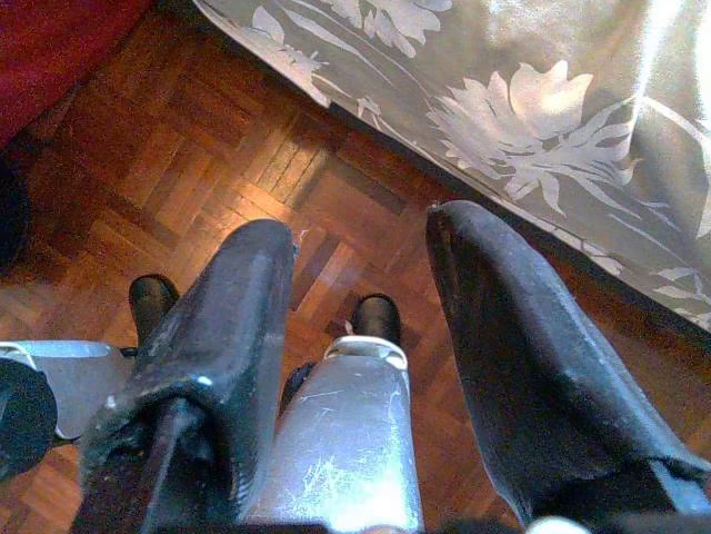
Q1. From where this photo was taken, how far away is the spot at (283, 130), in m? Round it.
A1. 0.65 m.

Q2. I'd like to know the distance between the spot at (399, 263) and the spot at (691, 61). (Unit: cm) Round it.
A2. roughly 46 cm

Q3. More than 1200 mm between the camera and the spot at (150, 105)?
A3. No.

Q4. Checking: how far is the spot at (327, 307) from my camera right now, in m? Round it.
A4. The spot at (327, 307) sits about 0.67 m away.

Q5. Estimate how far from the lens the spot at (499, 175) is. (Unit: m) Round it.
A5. The camera is 0.39 m from the spot at (499, 175).

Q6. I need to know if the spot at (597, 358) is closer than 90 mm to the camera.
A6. Yes.

